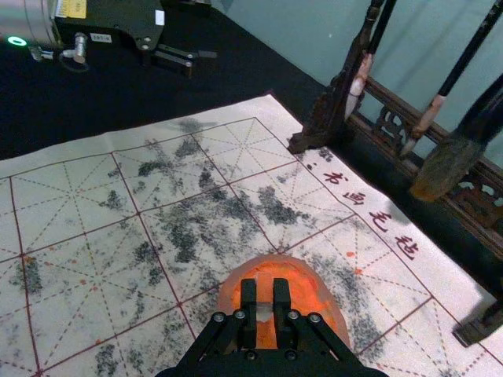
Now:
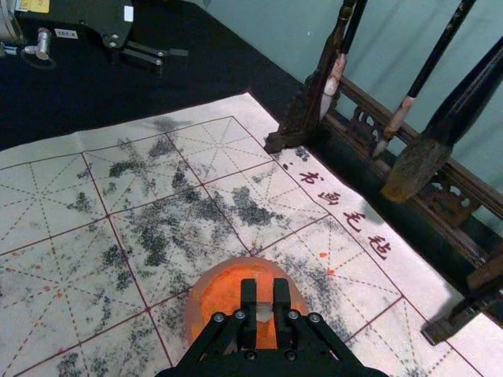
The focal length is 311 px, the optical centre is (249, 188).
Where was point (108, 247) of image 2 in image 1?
[139, 243]
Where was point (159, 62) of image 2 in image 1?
[189, 64]
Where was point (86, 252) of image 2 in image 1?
[118, 248]
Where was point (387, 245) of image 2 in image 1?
[415, 245]
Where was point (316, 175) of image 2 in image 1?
[340, 175]
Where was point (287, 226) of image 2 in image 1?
[313, 225]
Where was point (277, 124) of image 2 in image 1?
[301, 125]
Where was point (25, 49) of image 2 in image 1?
[63, 53]
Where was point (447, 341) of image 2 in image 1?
[480, 343]
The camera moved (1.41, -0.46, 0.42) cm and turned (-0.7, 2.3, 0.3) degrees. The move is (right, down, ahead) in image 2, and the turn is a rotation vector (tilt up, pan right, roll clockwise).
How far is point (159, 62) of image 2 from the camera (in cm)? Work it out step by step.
Same point in image 1: (189, 64)
Lens distortion: small
With the camera's turn undone = (189, 64) rotated by (0.7, -2.3, -0.3) degrees = (175, 59)
Parallax in x = 175 - 159 = 16 px
Pixels from centre = 175 - 249 = -74 px
Depth = (focal length * move right - pixels from centre * move ahead) / parallax = (311 * 1.41 - (-74) * 0.42) / 16 = (438.51 - (-31.08)) / 16 = 469.59 / 16 = 29.3 cm
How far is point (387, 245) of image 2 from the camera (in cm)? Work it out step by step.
Same point in image 1: (415, 245)
Lens distortion: small
With the camera's turn undone = (415, 245) rotated by (0.7, -2.3, -0.3) degrees = (399, 239)
Parallax in x = 399 - 387 = 12 px
Pixels from centre = 399 - 249 = 150 px
Depth = (focal length * move right - pixels from centre * move ahead) / parallax = (311 * 1.41 - 150 * 0.42) / 12 = (438.51 - 63) / 12 = 375.51 / 12 = 31.3 cm
